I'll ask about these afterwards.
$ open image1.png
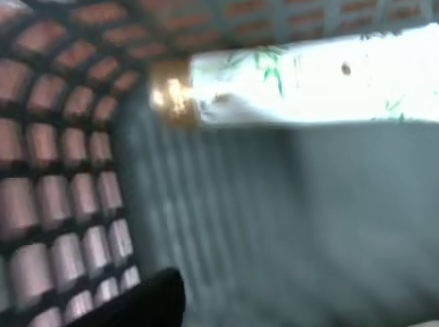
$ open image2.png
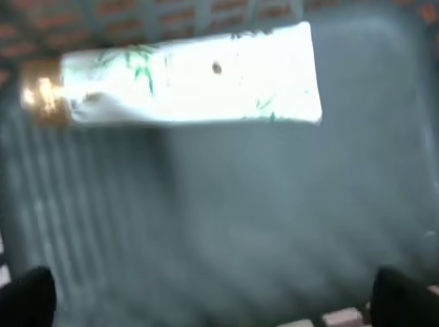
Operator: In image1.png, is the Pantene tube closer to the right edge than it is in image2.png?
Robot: Yes.
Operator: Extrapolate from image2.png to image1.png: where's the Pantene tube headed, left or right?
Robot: Right.
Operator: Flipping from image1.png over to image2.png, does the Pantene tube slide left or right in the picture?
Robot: Left.
